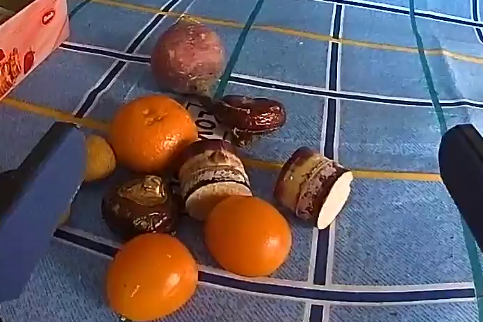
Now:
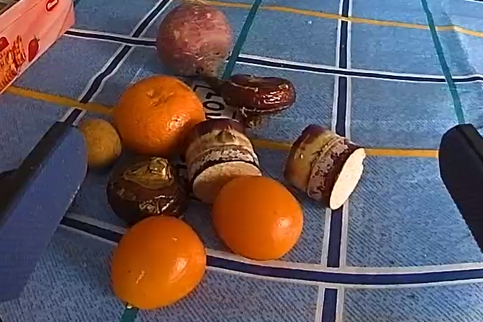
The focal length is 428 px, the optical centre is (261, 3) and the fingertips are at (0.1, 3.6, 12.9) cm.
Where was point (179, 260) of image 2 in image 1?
[173, 276]
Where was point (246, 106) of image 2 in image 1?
[238, 127]
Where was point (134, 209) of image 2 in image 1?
[128, 225]
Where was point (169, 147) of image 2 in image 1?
[163, 165]
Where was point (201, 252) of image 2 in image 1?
[193, 268]
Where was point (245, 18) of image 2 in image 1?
[238, 37]
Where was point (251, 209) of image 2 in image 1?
[241, 227]
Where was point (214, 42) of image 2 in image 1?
[208, 62]
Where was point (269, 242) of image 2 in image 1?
[259, 259]
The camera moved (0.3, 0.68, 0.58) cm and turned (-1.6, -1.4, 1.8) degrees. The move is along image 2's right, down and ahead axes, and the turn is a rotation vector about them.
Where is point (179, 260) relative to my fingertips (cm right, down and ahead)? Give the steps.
Same point in image 1: (173, 276)
Lens distortion: too large to triangulate
Estimated depth ≈ 13.4 cm
Right of the camera ≈ -3.0 cm
Down from the camera ≈ 9.4 cm
Offset = (right, down, depth) - fingertips = (-3.0, 9.4, 13.4) - (0.1, 3.6, 12.9) = (-3.1, 5.8, 0.5) cm
If I closed now, would that point be between the fingertips? no
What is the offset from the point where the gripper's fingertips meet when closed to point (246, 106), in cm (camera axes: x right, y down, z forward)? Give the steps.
Same point in image 1: (238, 127)
Lens distortion: small
With the camera's turn undone = (238, 127) rotated by (1.6, 1.4, -1.8) degrees = (252, 115)
Shift in y = 115 - 106 = 9 px, too small to triangulate
Estimated depth ≈ 22.9 cm
Right of the camera = (x - centre x) × depth / focal length = (246 - 261) × 22.9 / 428 = -0.8 cm
Down from the camera = (y - centre y) × depth / focal length = (106 - 3) × 22.9 / 428 = 5.5 cm
Offset = (right, down, depth) - fingertips = (-0.8, 5.5, 22.9) - (0.1, 3.6, 12.9) = (-0.9, 1.9, 10.0) cm
If I closed now, would that point be between the fingertips? no
